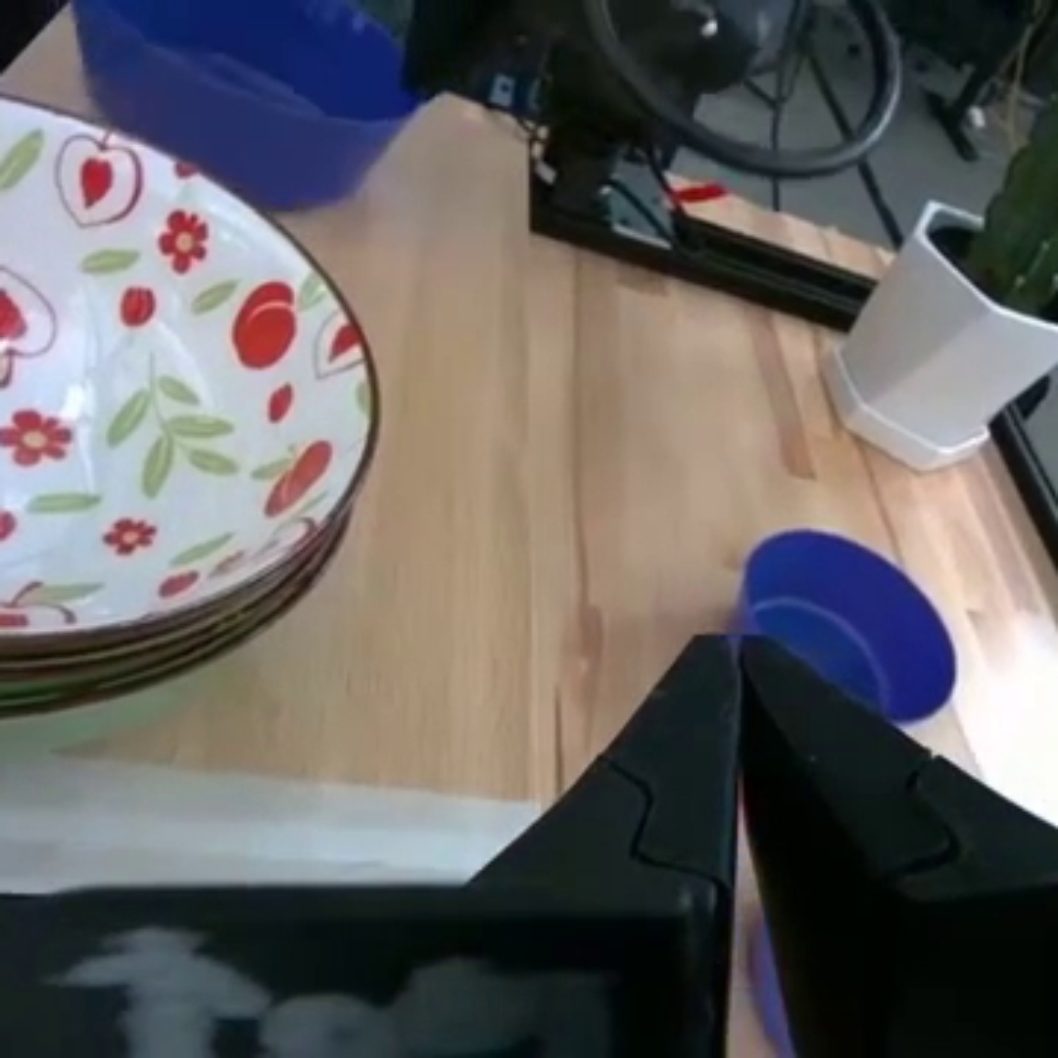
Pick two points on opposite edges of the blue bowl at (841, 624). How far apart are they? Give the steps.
Real size ~ 12.2 cm
Opposite edges: (749, 554), (954, 681)
Size in pixels = sqrt((954 - 749)**2 + (681 - 554)**2) = 241 px
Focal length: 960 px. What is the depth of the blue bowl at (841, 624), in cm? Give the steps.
Depth = focal length * real size / size in pixels = 960 * 12.2 / 241 = 48.6 cm
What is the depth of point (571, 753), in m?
0.414
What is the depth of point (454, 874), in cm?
20.7
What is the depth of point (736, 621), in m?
0.473
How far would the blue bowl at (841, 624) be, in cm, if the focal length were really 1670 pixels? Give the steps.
Depth = focal length * real size / size in pixels = 1670 * 12.2 / 241 = 84.5 cm
